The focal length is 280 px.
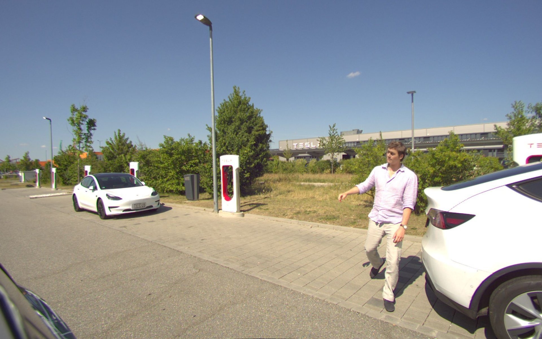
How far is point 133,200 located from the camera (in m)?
9.03

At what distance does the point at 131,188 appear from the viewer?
9820 mm

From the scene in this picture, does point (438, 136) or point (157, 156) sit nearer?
point (157, 156)

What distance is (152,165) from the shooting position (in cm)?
1617

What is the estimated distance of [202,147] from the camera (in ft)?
41.6

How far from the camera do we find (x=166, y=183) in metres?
15.8

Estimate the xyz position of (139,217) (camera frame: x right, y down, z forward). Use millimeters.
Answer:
(-4176, 1557, 9263)

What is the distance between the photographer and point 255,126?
52.3 ft

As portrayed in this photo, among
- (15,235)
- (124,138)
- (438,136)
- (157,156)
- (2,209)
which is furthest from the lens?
(438,136)

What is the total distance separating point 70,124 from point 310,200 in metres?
18.6

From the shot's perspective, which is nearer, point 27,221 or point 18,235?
point 18,235

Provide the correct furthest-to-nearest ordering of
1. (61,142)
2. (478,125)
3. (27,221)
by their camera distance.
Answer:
1. (61,142)
2. (478,125)
3. (27,221)

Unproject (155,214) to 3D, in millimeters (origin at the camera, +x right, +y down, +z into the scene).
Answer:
(-3799, 1531, 9569)

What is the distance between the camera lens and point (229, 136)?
49.8ft

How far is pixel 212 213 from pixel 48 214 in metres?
6.30

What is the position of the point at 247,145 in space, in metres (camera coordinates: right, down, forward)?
(-0.86, -1.04, 12.78)

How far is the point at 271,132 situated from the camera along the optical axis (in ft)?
56.3

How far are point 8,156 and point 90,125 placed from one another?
6097 cm

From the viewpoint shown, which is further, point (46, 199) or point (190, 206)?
point (46, 199)

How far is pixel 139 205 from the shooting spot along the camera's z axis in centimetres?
924

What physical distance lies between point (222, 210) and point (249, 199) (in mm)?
2504

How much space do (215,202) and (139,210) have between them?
280 cm

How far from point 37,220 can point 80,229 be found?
253 cm
